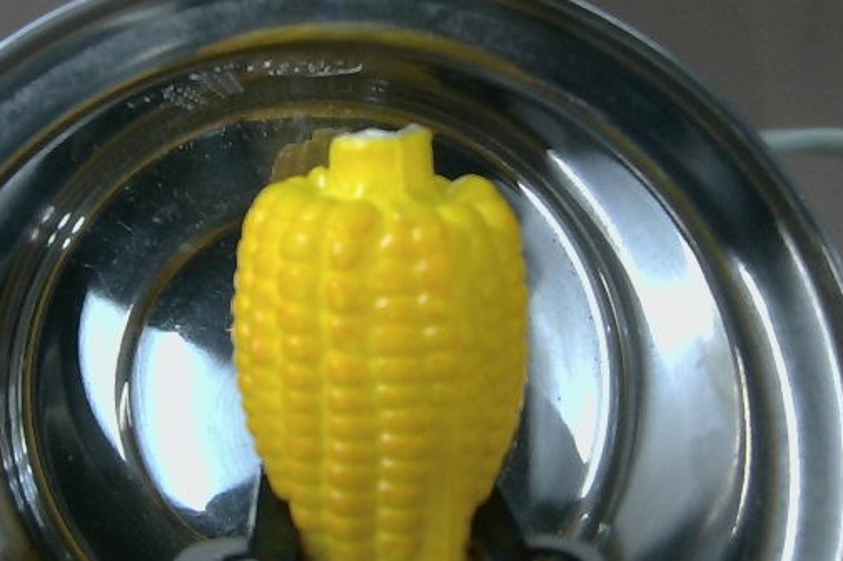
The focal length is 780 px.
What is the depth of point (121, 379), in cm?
25.3
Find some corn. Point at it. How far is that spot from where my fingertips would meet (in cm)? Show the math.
Where the fingertips would meet: pixel (373, 505), depth: about 16.0 cm
Corn: pixel (381, 298), depth: about 11.2 cm
Ahead = object depth - fingertip depth = 11.2 - 16.0 = -4.8 cm
Right of the fingertips: about -0.3 cm
Down from the fingertips: about -4.7 cm
Total distance = sqrt(ahead^2 + right^2 + down^2) = sqrt((-4.8)^2 + (-0.3)^2 + (-4.7)^2) = 6.7 cm
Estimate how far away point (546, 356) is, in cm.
24.6
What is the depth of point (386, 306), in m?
0.112
